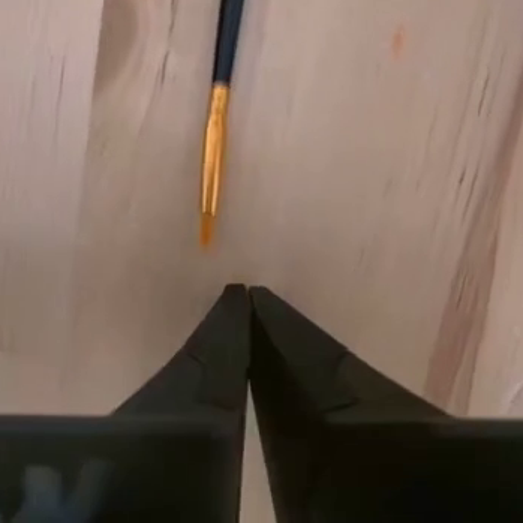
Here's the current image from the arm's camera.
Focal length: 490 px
Give the straight-line distance between the thin paintbrush and the tool tip.
Answer: 5.1 cm
Which way and how far, on each of its three axes, should the hand travel to reach the gold ferrule?
Answer: left 0.9 cm, then up 3.8 cm, then forward 0.6 cm
